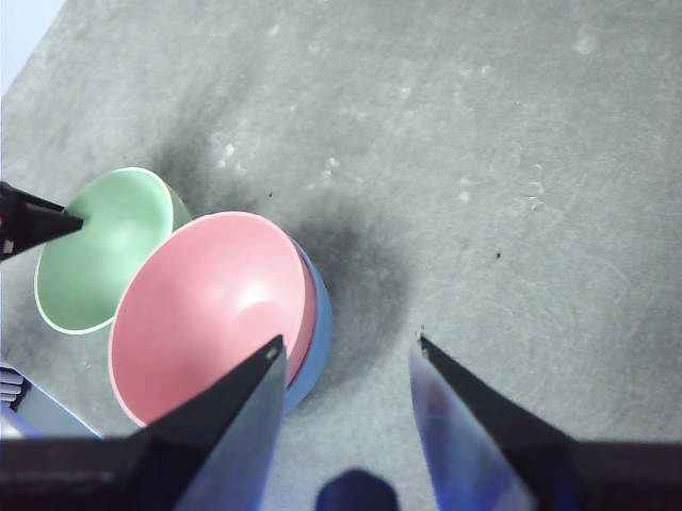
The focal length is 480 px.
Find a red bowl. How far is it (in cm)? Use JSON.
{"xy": [203, 309], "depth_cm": 38.3}
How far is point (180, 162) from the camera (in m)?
0.511
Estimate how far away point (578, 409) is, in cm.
29.2
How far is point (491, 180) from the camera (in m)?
0.367
